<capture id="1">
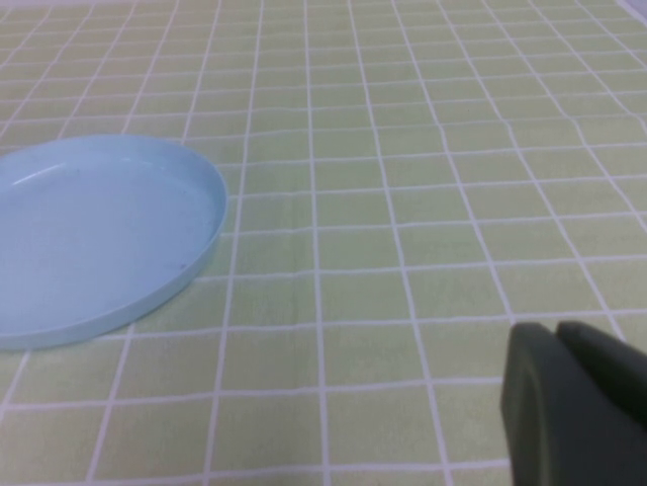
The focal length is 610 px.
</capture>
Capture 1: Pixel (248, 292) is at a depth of 0.359 m.
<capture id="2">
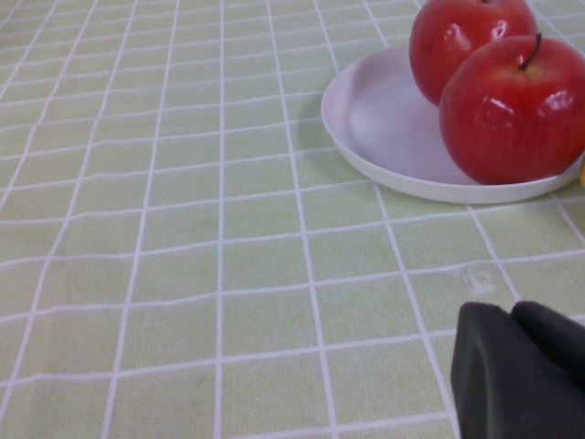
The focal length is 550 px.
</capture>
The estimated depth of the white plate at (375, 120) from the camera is 0.394 m.
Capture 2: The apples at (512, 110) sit 0.279 m from the camera.
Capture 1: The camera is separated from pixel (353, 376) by 0.310 m.
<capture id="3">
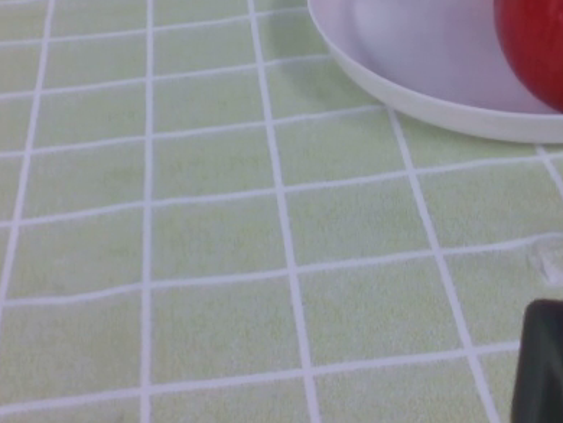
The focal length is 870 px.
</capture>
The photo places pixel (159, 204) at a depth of 0.319 m.
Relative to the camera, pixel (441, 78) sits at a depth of 0.355 m.
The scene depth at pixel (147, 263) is 0.299 m.
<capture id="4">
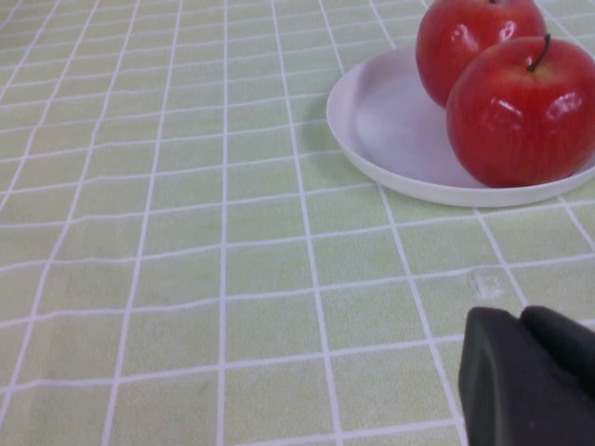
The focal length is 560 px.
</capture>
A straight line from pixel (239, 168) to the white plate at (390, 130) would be 0.107 m long.
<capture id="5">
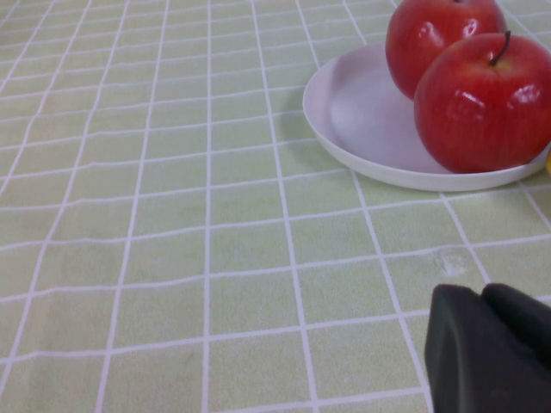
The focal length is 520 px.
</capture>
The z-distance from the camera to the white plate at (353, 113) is 0.393 m.
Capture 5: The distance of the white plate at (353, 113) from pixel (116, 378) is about 0.251 m.
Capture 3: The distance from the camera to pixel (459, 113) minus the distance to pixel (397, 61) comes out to -0.053 m.
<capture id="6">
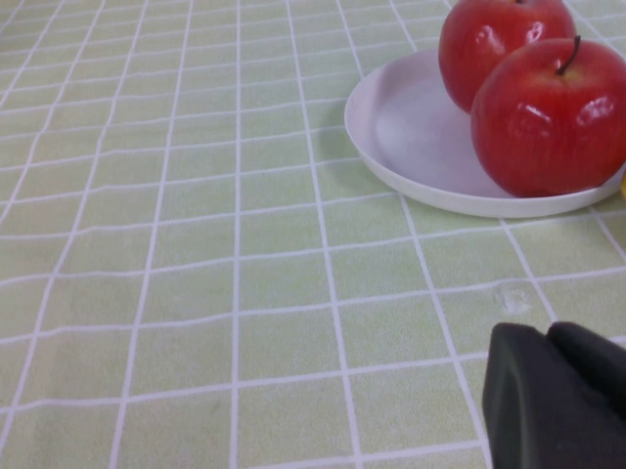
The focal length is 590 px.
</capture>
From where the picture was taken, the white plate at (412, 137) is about 0.385 m away.
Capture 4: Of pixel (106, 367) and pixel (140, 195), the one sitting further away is pixel (140, 195).
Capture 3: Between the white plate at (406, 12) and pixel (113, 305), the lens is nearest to pixel (113, 305).
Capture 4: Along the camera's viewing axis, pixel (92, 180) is 0.386 m out.
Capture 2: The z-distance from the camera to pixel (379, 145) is 0.372 m.
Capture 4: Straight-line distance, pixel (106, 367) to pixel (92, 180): 0.161 m.
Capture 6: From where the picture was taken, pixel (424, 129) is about 0.390 m away.
